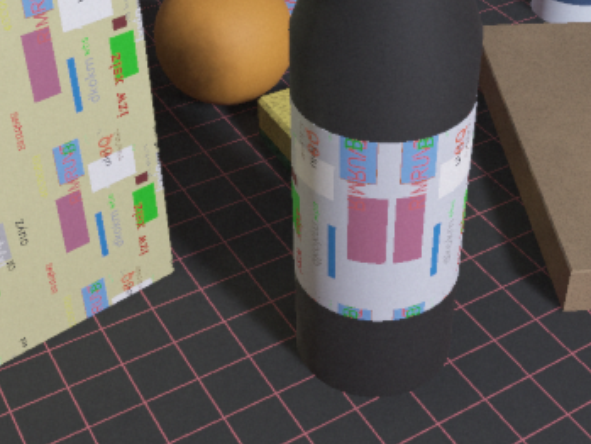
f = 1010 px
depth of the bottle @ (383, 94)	28.5 cm
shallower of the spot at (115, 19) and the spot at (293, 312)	the spot at (115, 19)
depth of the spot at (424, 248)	32.8 cm
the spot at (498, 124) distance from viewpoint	49.1 cm
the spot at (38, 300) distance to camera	38.3 cm
